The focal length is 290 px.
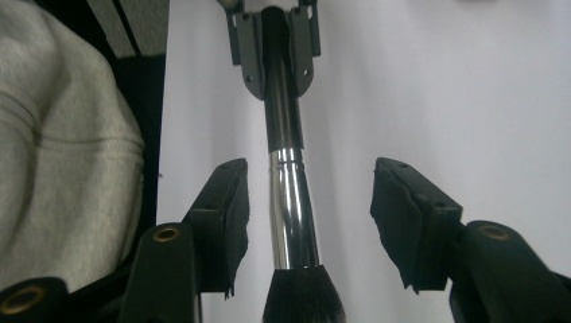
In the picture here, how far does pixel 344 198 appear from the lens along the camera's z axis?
0.723 feet

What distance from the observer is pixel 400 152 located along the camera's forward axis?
0.229m

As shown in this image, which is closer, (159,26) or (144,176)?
(144,176)

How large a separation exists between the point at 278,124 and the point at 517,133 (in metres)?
0.217

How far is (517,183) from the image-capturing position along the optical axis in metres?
0.225

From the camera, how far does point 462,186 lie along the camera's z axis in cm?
22.4

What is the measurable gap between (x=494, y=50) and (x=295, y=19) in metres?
0.212

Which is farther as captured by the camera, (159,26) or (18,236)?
(159,26)

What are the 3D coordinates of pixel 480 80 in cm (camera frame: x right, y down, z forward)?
(16.4, -6.8, 24.4)

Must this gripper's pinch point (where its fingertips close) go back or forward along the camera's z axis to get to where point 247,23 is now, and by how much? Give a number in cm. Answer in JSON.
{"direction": "forward", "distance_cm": 2.1}

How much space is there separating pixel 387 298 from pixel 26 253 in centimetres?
26.4

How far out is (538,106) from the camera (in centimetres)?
23.9

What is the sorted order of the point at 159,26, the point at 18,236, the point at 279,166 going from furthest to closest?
1. the point at 159,26
2. the point at 18,236
3. the point at 279,166

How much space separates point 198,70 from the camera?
24.1 cm

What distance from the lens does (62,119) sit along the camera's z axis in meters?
0.255

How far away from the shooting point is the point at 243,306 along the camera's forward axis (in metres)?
0.203

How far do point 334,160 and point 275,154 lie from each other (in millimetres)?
107

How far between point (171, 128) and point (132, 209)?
8.6 cm

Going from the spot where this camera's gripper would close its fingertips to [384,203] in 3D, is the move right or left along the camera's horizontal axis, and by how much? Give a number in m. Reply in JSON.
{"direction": "right", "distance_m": 0.022}

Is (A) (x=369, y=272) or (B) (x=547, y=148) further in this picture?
(B) (x=547, y=148)

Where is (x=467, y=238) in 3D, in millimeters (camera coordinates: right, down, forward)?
(41, 17, 65)

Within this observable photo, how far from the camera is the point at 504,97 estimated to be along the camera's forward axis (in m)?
0.241

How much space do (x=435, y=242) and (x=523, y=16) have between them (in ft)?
0.968

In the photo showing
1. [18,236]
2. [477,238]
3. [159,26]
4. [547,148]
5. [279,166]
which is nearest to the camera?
[477,238]

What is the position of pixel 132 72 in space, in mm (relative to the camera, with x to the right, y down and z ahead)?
(-191, -112, 364)

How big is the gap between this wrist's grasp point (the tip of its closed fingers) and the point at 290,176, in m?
0.012

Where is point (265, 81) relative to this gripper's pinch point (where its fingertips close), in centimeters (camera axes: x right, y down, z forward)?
(-1.8, -4.5, 2.9)
